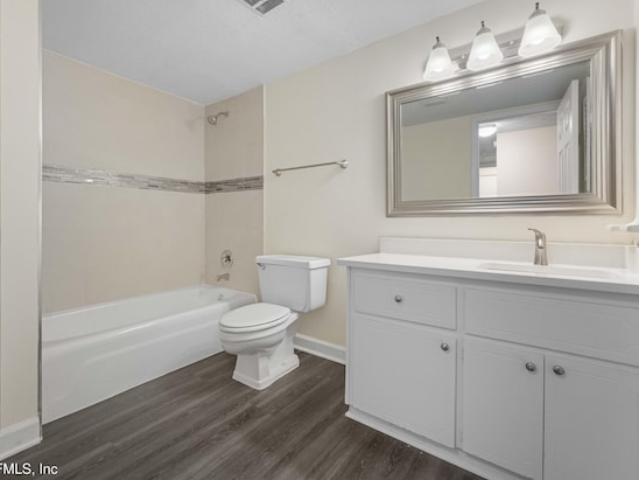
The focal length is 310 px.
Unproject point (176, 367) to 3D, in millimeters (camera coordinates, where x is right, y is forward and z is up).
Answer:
(-976, 2080, -867)

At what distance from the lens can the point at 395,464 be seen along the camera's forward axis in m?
1.33

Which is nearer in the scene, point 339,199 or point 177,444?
point 177,444

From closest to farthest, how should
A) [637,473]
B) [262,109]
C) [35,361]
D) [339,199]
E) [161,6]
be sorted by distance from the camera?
1. [637,473]
2. [35,361]
3. [161,6]
4. [339,199]
5. [262,109]

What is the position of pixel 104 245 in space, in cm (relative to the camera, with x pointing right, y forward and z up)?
(-170, 238, -5)

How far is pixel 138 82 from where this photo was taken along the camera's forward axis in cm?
254

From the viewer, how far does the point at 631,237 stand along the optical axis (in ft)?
4.71

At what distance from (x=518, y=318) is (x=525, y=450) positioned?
1.54ft

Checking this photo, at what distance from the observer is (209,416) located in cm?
160

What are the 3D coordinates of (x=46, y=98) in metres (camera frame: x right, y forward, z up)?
(-1.89, 2.07, 0.97)

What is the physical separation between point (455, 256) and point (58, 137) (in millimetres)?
2748

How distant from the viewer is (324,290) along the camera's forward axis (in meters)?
2.25

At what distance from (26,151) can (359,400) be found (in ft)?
6.27

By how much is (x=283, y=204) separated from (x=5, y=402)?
192cm

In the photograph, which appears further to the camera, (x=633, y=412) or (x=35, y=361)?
(x=35, y=361)

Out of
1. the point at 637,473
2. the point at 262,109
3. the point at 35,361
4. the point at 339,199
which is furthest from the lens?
the point at 262,109

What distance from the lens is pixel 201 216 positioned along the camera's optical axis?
3.09 metres

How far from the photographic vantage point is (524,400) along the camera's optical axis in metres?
1.17

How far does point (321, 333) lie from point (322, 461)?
1064mm

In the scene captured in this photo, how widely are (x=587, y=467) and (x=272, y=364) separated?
1516 mm

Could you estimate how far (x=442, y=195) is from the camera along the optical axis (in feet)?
6.05

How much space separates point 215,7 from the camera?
169 cm

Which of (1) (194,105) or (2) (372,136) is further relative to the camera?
(1) (194,105)
